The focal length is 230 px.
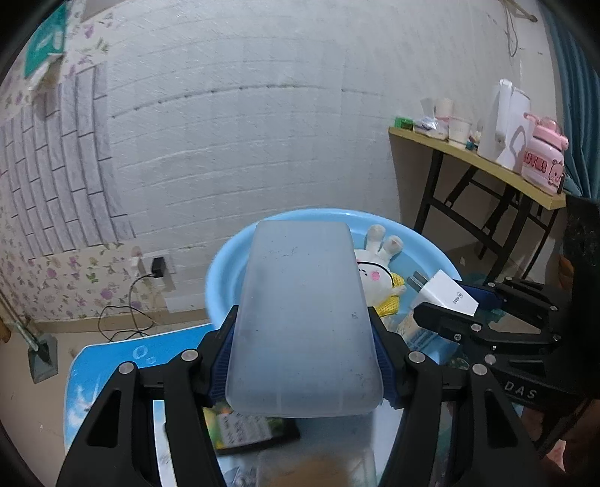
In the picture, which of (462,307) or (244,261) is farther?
(244,261)

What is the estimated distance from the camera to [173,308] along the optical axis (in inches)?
32.69

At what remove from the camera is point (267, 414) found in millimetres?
71

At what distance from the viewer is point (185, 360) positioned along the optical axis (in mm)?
69

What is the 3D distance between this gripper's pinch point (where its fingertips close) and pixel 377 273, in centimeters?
15.7

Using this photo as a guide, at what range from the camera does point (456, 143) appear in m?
0.475

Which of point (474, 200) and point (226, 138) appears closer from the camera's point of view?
point (226, 138)

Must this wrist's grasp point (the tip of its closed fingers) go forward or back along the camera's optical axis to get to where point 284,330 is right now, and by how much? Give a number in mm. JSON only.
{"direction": "back", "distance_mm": 40}

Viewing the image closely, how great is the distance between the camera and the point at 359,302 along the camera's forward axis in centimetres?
10.2

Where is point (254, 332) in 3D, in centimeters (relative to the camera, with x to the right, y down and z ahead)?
(-1.9, 3.3, 8.9)

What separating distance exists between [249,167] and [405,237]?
0.508 metres

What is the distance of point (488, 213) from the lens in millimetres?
1164

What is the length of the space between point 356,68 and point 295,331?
75.5 cm

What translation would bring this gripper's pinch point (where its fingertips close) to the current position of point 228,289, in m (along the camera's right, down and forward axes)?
(-0.069, 0.003, 0.079)

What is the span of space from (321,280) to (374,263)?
6.84 inches

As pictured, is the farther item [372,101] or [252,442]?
[372,101]

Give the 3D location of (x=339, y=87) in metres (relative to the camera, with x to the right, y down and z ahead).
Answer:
(0.113, -0.490, 0.556)

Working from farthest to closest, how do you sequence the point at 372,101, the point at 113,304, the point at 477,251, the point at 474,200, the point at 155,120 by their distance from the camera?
the point at 477,251 → the point at 474,200 → the point at 113,304 → the point at 372,101 → the point at 155,120

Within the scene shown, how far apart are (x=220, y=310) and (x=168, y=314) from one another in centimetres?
86.3

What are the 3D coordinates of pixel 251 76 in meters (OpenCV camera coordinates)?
(-0.133, -0.464, 0.476)

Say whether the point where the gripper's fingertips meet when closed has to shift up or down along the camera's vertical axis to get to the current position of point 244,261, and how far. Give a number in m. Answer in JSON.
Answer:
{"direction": "up", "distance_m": 0.022}

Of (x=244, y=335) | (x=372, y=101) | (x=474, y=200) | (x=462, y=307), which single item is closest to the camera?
(x=244, y=335)

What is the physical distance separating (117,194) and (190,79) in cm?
39.8

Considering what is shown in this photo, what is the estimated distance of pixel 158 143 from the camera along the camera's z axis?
494 mm

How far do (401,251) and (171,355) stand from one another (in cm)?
31.6

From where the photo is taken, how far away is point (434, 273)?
0.232 meters

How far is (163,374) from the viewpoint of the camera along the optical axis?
0.199ft
